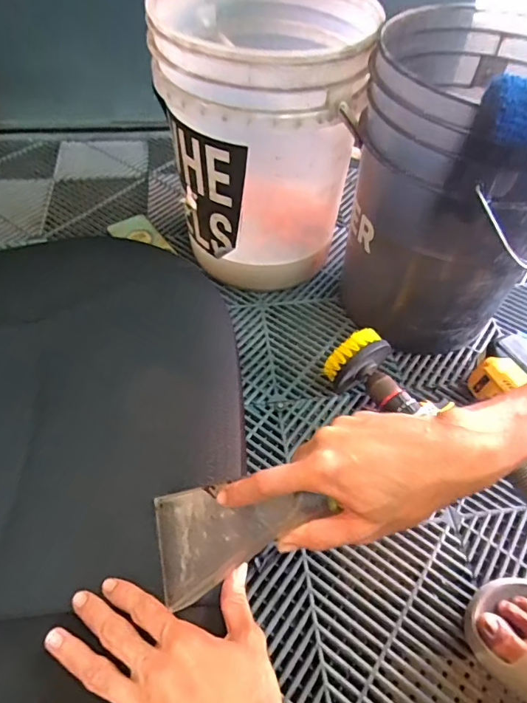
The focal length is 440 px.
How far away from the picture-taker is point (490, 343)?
2.345 feet

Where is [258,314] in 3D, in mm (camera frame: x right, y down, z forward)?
(-7, -62, 758)

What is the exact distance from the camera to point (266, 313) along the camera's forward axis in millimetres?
757

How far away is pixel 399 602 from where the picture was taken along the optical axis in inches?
19.41

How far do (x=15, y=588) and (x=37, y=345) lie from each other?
281 millimetres

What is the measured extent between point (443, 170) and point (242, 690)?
0.50 metres

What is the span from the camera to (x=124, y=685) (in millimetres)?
290

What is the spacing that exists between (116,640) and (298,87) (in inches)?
21.77

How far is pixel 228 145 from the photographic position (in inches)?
22.28

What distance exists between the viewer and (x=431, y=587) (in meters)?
0.50

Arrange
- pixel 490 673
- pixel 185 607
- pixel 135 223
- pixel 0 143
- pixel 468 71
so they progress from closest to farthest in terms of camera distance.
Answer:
pixel 185 607, pixel 490 673, pixel 468 71, pixel 135 223, pixel 0 143

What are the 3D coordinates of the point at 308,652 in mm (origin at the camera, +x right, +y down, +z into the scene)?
(49, 327, 465)

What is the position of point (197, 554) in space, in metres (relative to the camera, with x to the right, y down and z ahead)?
(-0.052, 0.163, 0.350)

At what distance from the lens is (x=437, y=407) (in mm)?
587

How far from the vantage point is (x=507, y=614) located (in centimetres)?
46.2

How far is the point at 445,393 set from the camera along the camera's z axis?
0.67m

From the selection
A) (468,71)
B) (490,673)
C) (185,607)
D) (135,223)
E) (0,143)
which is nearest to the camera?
(185,607)

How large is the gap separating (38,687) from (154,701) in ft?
0.35

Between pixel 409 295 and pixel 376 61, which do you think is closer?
pixel 376 61

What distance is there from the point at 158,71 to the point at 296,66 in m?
0.19

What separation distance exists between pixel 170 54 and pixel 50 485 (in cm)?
48.9

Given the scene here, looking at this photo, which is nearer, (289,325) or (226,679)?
(226,679)

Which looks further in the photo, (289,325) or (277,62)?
(289,325)
